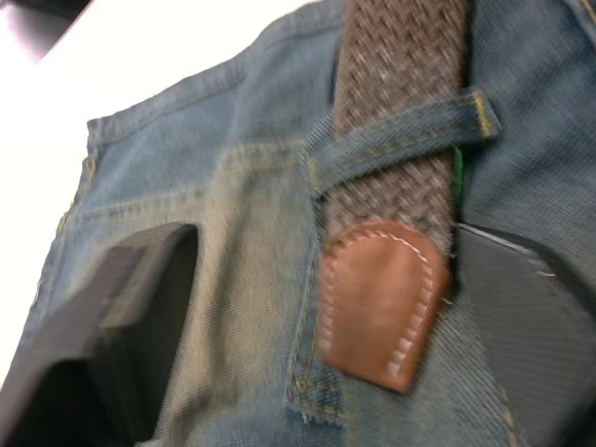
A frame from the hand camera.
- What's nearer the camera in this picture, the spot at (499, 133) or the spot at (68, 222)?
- Going with the spot at (499, 133).
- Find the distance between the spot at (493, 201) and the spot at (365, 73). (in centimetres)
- About 5.2 cm.
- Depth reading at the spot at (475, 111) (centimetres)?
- Approximately 10.5 cm.
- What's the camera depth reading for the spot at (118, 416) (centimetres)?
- Approximately 6.2 cm.
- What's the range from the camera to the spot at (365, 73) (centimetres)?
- Depth: 12.1 cm.
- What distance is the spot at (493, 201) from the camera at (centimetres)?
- Depth: 10.4 cm.
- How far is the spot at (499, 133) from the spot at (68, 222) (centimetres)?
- 26.2 cm or so.
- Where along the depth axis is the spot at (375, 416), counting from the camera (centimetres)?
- Its depth is about 10.4 cm.
